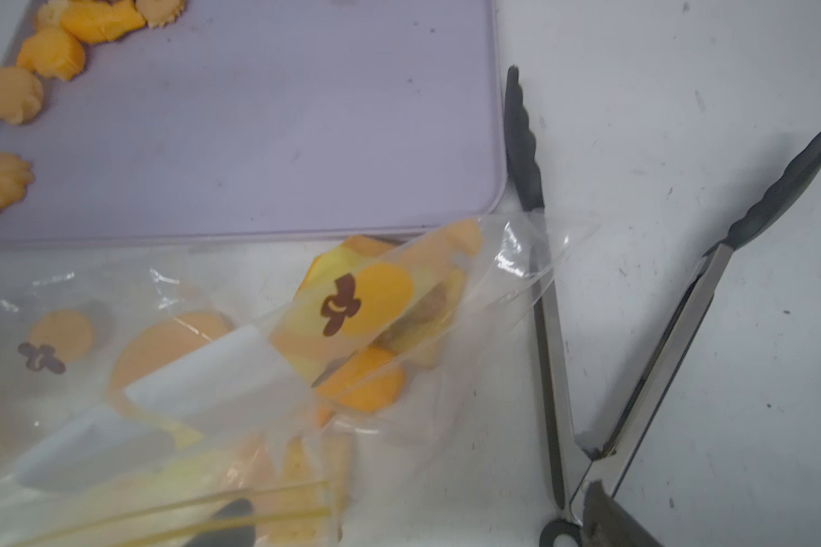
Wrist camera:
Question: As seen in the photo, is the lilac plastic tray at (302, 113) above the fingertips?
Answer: Yes.

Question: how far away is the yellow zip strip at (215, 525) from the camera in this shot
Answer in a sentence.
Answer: The camera is separated from the yellow zip strip at (215, 525) by 0.081 metres.

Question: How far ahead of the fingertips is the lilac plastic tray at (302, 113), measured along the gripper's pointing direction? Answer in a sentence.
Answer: The gripper's remaining advance to be level with the lilac plastic tray is 0.225 metres.

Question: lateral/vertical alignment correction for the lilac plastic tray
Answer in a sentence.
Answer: The gripper is lined up with the lilac plastic tray once it moves 0.063 metres to the left and 0.083 metres up.

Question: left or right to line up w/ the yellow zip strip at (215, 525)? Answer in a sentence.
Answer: To center on the yellow zip strip at (215, 525), the arm must translate left.

